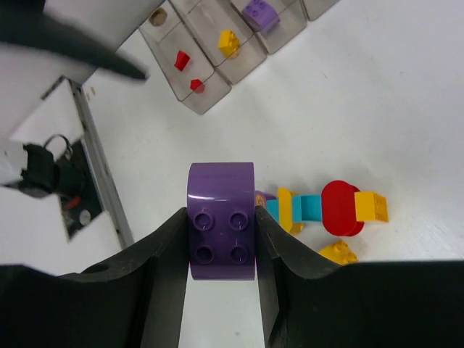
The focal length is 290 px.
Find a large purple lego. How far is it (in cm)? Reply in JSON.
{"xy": [220, 188], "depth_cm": 13.4}
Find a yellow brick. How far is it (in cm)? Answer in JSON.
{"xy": [371, 204], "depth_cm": 30.0}
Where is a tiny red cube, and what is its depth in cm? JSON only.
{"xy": [183, 58], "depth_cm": 53.5}
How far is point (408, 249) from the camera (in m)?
0.330
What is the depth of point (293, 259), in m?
0.080
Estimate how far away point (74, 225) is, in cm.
59.4
